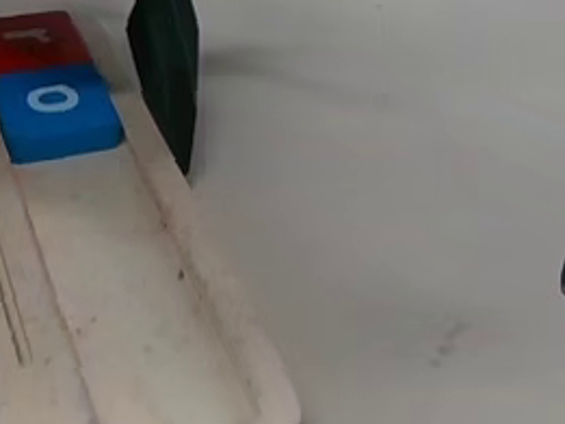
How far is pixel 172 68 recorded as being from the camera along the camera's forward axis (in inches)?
8.97

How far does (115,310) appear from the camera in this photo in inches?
7.50

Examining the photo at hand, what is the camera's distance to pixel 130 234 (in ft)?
0.684

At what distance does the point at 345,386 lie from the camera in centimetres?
19.4

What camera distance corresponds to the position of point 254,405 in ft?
0.586

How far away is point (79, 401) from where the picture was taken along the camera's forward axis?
171mm

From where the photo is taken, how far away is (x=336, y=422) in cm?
18.4

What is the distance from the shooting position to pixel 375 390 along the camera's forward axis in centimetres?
19.5

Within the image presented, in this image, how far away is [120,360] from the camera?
180mm
